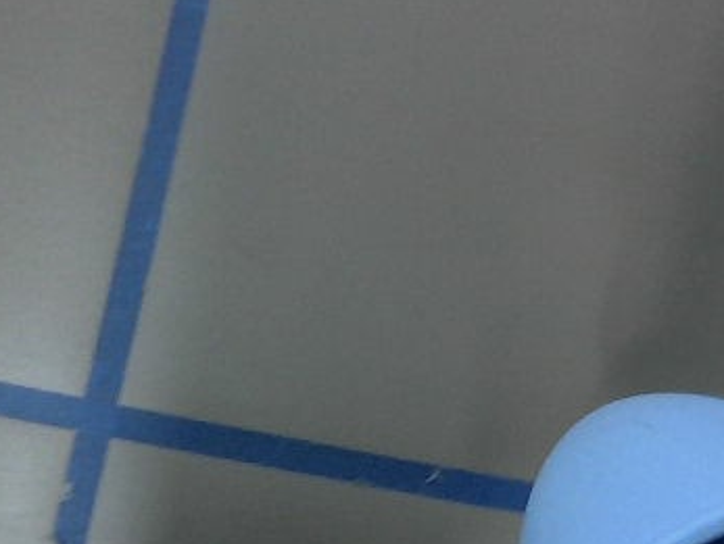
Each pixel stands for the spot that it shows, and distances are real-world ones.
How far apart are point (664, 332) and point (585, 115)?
0.070 metres

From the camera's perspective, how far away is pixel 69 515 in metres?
0.289

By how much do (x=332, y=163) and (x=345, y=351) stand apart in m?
0.056

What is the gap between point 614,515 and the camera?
0.521 feet

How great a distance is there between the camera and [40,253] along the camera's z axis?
0.289 meters

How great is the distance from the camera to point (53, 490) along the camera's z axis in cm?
28.9

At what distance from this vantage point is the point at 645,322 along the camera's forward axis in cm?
29.0

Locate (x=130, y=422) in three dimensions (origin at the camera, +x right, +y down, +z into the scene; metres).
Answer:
(-0.068, 0.044, 0.289)

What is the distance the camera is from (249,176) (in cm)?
29.0

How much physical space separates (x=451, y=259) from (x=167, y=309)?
0.278 ft

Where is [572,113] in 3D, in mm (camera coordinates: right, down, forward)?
(63, -48, 290)

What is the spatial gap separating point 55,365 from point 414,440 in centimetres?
10.7

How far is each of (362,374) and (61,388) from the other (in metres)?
0.087

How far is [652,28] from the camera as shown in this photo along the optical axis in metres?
0.290

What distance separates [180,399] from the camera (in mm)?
290

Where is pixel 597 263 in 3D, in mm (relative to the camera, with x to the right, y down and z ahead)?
(72, -3, 290)

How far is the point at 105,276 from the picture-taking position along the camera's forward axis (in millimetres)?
289

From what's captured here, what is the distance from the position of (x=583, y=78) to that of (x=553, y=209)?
0.040 metres
